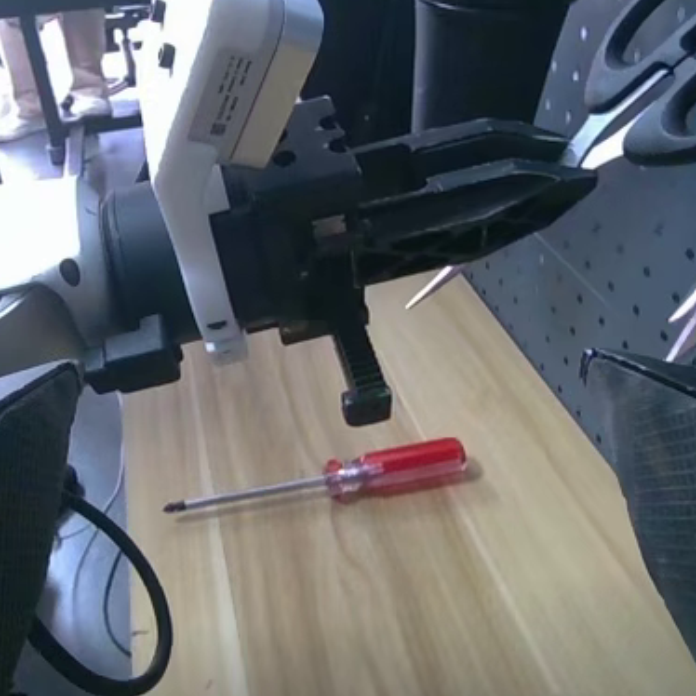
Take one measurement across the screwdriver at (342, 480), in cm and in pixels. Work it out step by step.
Actual size ≈ 17.6 cm
Opposite edges: (180, 513), (466, 455)
Apparent size = sqrt((466 - 180)^2 + (513 - 455)^2) = 292 px
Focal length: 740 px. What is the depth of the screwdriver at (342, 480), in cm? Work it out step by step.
Distance from the camera = focal length * actual size / apparent size = 740 * 17.6 / 292 = 44.6 cm
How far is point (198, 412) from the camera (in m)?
0.520
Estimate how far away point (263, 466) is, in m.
0.471
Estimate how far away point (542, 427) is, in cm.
47.9
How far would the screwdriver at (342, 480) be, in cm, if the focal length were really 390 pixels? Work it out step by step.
Distance from the camera = focal length * actual size / apparent size = 390 * 17.6 / 292 = 23.5 cm
